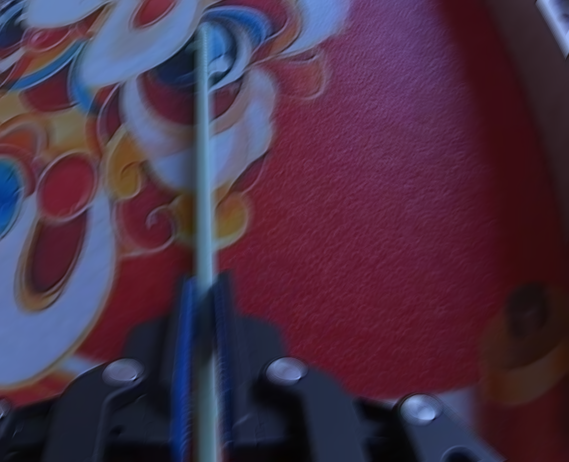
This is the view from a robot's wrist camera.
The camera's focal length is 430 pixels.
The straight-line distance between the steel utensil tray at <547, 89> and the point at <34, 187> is 0.20 m.
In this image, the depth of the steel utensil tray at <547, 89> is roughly 0.14 m.
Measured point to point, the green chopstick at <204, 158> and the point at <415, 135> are 0.08 m apart.
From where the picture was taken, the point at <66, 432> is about 0.06 m away.
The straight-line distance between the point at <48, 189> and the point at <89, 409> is 0.10 m.
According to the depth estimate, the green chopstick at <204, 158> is 0.14 m from the camera.
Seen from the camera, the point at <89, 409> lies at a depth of 0.07 m.
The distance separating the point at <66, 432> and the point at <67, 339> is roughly 0.07 m.
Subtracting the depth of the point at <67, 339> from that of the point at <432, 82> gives 0.04 m.
